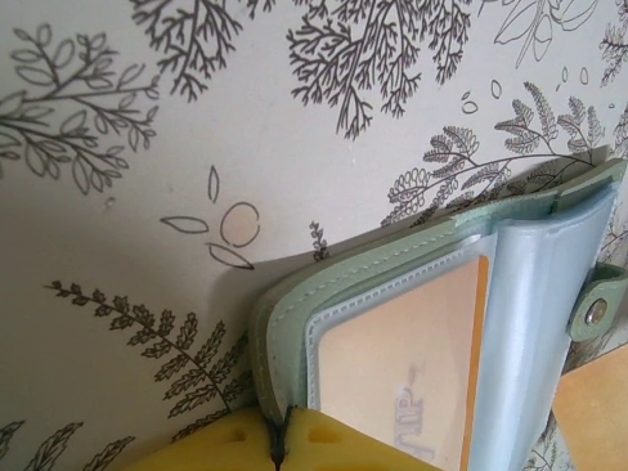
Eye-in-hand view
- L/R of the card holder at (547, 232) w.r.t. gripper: right
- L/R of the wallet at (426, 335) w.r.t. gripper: right
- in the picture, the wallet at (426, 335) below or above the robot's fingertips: above
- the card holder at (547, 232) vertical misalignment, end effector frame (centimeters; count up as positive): 2
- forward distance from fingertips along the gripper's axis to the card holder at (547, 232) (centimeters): 5
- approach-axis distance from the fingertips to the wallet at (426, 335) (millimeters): 23
